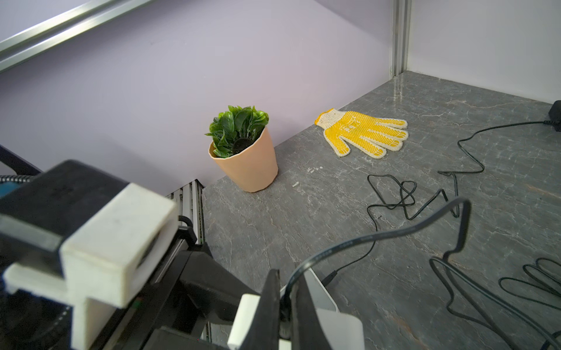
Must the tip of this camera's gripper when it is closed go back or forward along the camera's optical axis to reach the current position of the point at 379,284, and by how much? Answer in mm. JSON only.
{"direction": "forward", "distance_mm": 174}

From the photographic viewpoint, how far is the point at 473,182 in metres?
0.316

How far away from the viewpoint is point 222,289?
12.5cm

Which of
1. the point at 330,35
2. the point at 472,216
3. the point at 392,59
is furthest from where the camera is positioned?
the point at 392,59

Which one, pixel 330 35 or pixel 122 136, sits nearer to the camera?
pixel 122 136

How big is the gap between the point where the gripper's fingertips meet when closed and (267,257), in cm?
27.6

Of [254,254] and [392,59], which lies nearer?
[254,254]

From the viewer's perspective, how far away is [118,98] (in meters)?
0.423

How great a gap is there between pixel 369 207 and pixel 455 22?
0.474m

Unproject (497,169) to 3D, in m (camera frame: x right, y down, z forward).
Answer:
(0.345, 0.002, 0.317)

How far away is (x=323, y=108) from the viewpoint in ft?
2.041

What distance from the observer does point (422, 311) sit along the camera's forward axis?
0.775 feet

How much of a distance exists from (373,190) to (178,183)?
51.9cm

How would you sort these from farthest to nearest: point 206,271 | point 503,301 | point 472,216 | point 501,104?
point 501,104
point 472,216
point 503,301
point 206,271

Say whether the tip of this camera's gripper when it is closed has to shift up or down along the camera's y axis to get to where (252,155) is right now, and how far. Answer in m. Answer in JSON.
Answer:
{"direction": "up", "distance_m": 0.075}

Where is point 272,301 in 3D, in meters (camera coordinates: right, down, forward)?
(-0.004, 0.045, 0.071)

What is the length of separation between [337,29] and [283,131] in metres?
0.293

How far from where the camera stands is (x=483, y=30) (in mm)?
422

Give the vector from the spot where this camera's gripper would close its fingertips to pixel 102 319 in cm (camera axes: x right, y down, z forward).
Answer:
(-9.0, 2.1, 0.5)

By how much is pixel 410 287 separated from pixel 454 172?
0.205 m

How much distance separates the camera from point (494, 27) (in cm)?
40.5

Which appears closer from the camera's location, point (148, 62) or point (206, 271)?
point (206, 271)

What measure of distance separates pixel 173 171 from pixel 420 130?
62.5 centimetres

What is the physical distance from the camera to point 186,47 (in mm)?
422

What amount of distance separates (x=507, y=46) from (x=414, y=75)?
194mm

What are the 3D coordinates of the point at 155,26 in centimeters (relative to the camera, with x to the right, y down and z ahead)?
(-25.3, -26.3, 38.8)

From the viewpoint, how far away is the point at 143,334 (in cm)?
10.3
